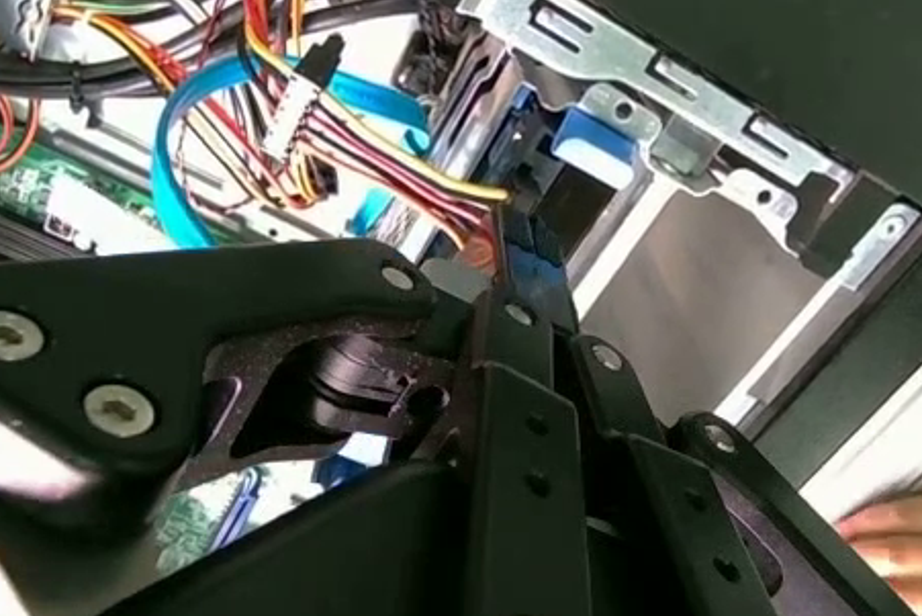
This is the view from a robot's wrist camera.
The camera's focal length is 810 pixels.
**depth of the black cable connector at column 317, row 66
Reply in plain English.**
Somewhere near 15.1cm.

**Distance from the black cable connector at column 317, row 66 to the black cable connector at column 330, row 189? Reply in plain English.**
Looks like 13.7cm.

